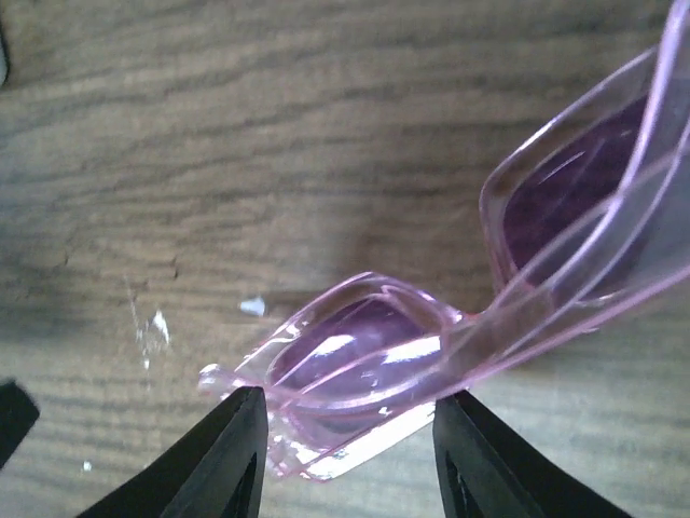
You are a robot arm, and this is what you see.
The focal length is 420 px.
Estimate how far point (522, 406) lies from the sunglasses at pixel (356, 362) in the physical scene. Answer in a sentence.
In the real scene, the sunglasses at pixel (356, 362) and point (522, 406) are separated by 0.044 m, point to point.
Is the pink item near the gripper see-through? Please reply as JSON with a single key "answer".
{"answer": "yes"}
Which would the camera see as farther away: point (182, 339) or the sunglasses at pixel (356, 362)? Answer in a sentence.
Between point (182, 339) and the sunglasses at pixel (356, 362), the one lying at greater depth is point (182, 339).
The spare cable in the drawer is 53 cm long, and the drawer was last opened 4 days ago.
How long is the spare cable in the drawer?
53 cm
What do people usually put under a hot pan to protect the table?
A trivet
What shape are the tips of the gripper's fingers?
Blunt and squared-off
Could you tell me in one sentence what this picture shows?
A clear pink pair of glasses with purple-tinted lenses sits near two black gripper fingers, above a brown wood-grain surface.
